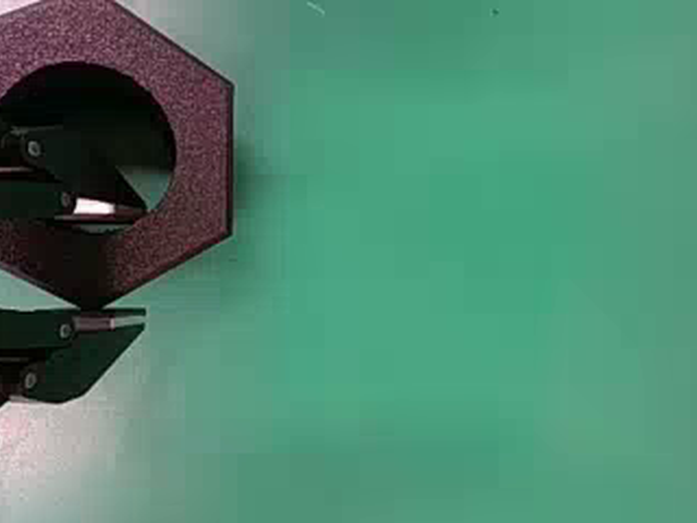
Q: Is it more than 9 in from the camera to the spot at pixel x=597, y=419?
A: yes
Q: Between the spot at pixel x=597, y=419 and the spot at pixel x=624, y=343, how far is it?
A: roughly 2.3 in
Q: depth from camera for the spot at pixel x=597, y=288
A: roughly 13.2 in
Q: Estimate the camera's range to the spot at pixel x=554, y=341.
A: roughly 13.1 in
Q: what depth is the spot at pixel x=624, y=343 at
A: roughly 13.5 in
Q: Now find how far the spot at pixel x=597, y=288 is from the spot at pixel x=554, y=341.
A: roughly 1.9 in
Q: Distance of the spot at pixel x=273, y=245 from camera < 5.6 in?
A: no
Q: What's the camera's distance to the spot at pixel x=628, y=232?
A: roughly 13.3 in
